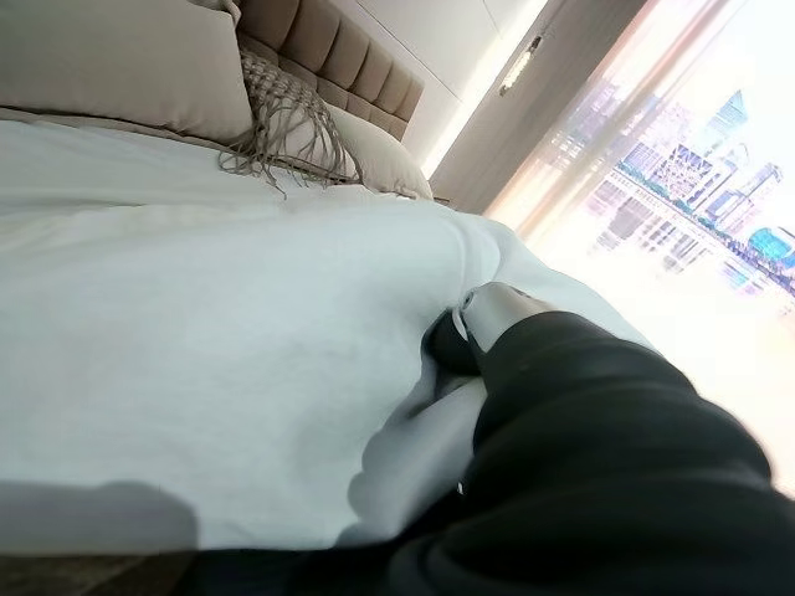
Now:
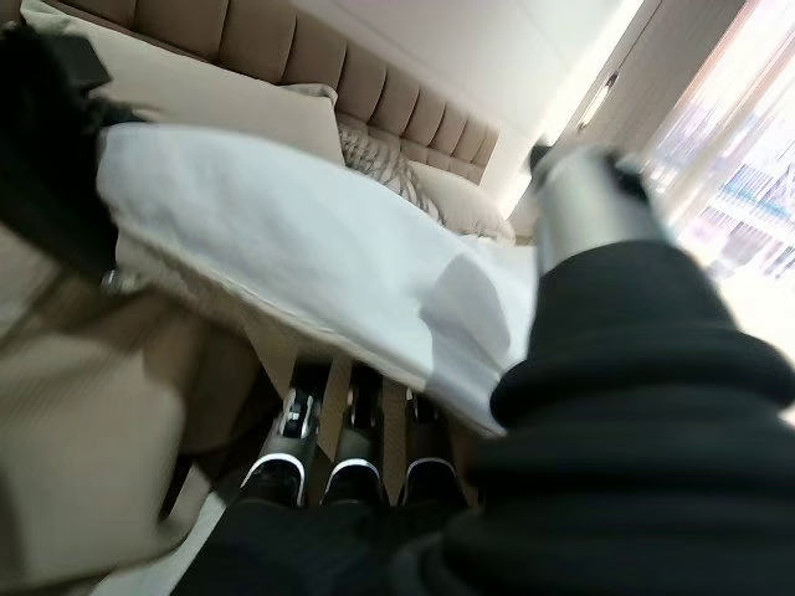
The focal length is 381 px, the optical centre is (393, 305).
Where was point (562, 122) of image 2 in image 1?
[486, 83]
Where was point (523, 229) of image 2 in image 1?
[444, 192]
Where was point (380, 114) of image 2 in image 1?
[295, 44]
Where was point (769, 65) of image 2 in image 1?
[672, 49]
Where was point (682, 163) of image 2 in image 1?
[588, 138]
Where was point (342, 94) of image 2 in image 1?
[249, 14]
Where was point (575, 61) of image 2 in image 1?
[502, 18]
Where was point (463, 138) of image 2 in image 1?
[387, 86]
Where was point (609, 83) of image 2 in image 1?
[532, 48]
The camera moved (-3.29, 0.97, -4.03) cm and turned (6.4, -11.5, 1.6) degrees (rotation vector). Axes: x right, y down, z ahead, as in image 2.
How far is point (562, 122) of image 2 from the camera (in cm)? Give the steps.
In image 1: (486, 83)
Lens distortion: small
With the camera's turn undone = (486, 83) rotated by (-6.4, 11.5, -1.6) degrees = (558, 120)
Parallax in x = 558 - 562 = -4 px, too small to triangulate
Depth ≈ 210.8 cm
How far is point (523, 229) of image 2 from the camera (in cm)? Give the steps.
In image 1: (444, 192)
Lens distortion: small
With the camera's turn undone = (444, 192) rotated by (-6.4, 11.5, -1.6) degrees = (520, 230)
Parallax in x = 520 - 523 = -3 px, too small to triangulate
Depth ≈ 268.1 cm
